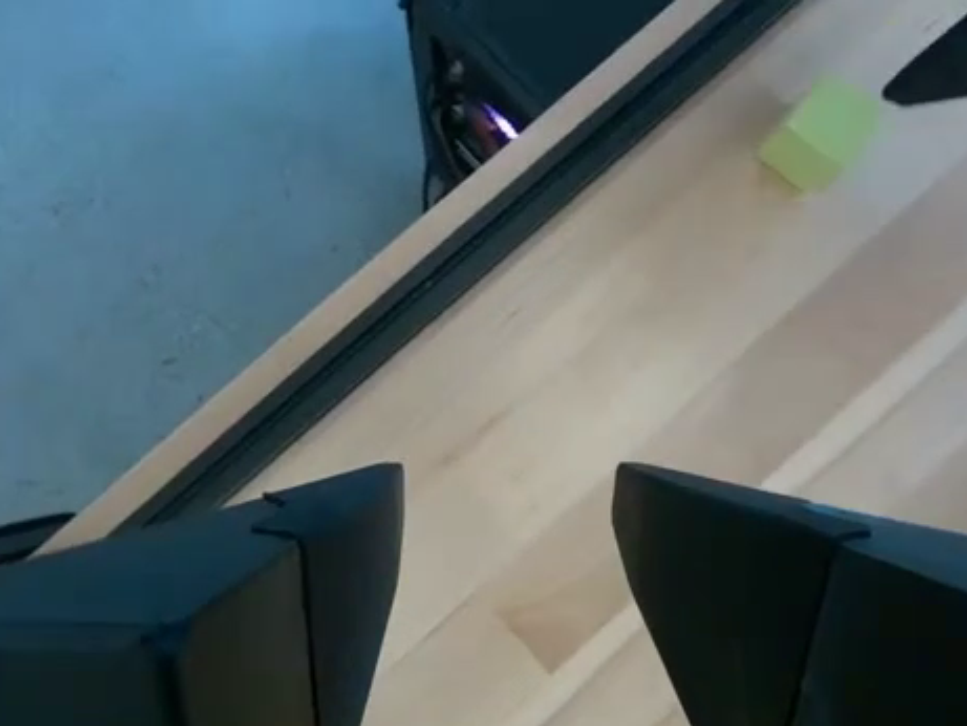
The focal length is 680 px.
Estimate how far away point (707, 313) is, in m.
0.303
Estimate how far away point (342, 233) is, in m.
1.160
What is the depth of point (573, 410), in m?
0.300
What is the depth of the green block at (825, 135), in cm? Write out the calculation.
True span ≈ 3.1 cm
Edge pixels: (797, 109), (853, 160)
Span in pixels = sqrt((853 - 797)^2 + (160 - 109)^2) = 76 px
Distance from the camera = focal length * true span / span in pixels = 680 * 3.1 / 76 = 27.7 cm
